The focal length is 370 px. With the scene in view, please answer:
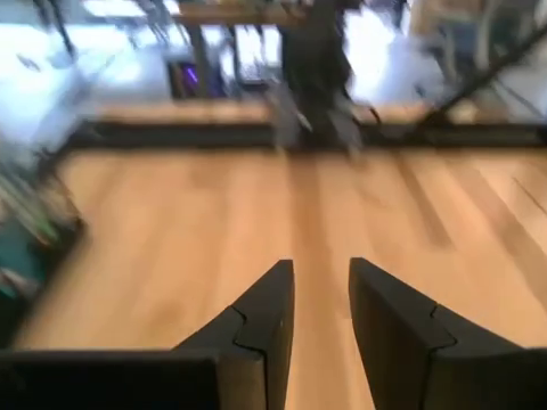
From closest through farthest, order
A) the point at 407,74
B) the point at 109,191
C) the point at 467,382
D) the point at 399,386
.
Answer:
the point at 467,382 < the point at 399,386 < the point at 109,191 < the point at 407,74

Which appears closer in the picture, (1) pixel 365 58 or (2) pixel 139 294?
(2) pixel 139 294

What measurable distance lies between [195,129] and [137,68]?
127.95 inches

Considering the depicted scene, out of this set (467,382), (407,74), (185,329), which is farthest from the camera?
(407,74)

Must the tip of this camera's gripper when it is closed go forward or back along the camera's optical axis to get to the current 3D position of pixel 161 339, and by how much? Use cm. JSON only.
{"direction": "forward", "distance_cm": 18.8}

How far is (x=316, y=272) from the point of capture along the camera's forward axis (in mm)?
350

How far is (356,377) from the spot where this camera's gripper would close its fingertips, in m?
0.194

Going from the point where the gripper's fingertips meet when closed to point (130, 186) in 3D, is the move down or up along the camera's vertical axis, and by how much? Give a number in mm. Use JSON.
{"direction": "up", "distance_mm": 44}

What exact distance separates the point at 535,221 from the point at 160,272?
41.1 centimetres

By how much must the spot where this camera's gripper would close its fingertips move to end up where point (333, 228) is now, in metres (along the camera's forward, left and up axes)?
(0.295, -0.051, -0.006)

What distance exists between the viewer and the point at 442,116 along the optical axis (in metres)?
0.515

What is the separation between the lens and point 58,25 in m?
3.943

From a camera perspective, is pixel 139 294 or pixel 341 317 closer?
pixel 341 317

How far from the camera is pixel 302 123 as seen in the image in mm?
537

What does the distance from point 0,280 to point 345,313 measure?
10.83 inches

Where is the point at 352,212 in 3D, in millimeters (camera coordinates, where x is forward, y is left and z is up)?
(426, -93, -9)

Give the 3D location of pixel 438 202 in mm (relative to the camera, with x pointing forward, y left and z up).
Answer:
(437, -200, 3)

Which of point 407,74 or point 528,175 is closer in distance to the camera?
point 528,175

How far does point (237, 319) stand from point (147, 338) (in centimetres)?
26.2

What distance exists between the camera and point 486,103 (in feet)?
2.074

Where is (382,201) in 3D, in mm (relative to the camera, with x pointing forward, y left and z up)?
(442, -132, 5)

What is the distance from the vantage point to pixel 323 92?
1.663 ft

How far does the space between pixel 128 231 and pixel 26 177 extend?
0.368ft

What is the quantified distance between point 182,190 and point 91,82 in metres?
3.275

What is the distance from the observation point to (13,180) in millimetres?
317

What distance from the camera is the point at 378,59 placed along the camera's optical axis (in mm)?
3561

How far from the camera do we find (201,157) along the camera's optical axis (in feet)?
1.768
